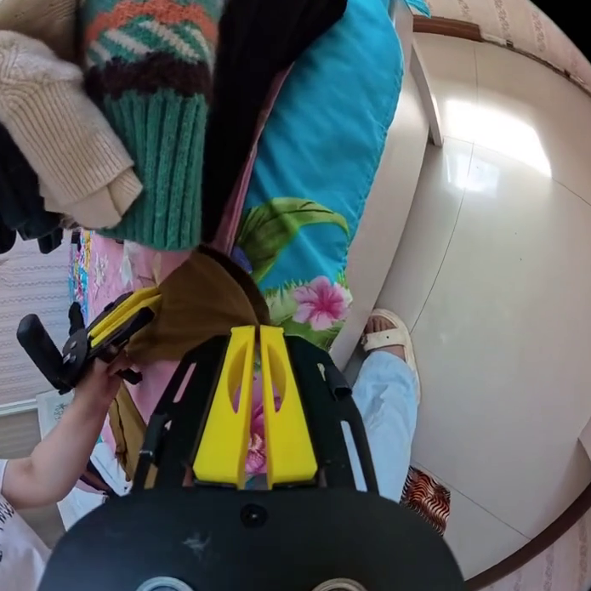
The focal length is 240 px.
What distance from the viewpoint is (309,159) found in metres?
0.183

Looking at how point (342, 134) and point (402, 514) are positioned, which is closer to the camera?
point (402, 514)

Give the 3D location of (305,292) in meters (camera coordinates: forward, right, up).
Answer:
(0.222, 0.009, 0.003)

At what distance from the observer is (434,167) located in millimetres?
539

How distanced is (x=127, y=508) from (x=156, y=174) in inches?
5.65

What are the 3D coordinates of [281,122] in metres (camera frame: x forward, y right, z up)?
(0.173, -0.006, 0.144)

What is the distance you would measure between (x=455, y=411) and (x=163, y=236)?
70.1cm

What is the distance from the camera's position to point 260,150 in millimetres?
182

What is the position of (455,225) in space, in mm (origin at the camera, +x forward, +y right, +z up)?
(524, 399, 180)

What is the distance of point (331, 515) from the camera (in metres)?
0.039

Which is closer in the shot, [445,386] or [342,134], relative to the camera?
[342,134]

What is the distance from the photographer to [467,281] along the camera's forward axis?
50.9 centimetres

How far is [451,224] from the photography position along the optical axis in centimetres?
52.7

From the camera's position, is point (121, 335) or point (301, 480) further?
point (121, 335)

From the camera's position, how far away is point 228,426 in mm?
64

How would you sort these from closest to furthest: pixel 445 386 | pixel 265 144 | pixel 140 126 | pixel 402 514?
pixel 402 514 < pixel 140 126 < pixel 265 144 < pixel 445 386

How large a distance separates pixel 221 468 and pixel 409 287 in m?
0.636

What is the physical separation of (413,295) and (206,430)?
0.627 metres

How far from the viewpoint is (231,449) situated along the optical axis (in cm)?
5.7

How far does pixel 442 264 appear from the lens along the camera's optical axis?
545 mm

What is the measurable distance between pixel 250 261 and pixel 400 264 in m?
0.518

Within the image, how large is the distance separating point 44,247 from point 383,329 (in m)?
0.652

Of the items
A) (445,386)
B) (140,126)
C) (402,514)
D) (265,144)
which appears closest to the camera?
(402,514)
